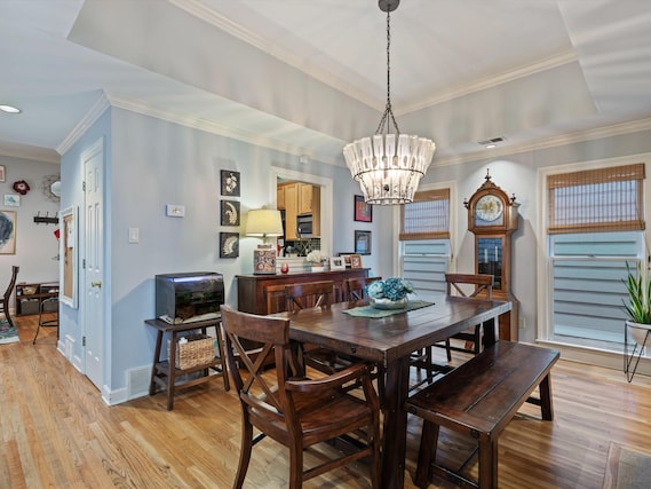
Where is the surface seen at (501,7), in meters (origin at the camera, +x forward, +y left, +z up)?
(2.71, -1.41, 1.89)

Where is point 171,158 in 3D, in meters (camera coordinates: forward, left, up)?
(3.20, 1.42, 0.79)

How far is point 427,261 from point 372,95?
2444 millimetres

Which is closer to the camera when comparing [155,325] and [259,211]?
[155,325]

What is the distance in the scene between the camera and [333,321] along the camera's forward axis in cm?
221

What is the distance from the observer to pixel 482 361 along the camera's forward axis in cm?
237

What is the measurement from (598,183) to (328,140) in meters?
3.01

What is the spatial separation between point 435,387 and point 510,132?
311cm

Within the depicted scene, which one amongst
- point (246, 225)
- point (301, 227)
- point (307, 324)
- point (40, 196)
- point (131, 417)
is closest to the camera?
point (307, 324)

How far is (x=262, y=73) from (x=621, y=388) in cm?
438

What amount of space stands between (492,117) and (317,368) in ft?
11.2

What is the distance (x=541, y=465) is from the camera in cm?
198

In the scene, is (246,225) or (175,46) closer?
(175,46)

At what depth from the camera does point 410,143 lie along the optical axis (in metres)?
2.56

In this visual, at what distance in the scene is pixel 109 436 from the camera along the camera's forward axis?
2.33 meters

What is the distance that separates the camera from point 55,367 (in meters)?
3.70

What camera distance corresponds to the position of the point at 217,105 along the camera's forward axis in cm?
309

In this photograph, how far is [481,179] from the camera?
454 cm

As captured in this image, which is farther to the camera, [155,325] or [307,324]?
[155,325]

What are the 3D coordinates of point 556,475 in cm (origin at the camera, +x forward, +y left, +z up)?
(188, -128, -128)

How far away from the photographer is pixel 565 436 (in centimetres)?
227

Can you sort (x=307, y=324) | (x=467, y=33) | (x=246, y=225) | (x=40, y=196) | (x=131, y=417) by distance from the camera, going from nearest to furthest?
1. (x=307, y=324)
2. (x=131, y=417)
3. (x=467, y=33)
4. (x=246, y=225)
5. (x=40, y=196)

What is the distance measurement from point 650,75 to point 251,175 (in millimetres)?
3552
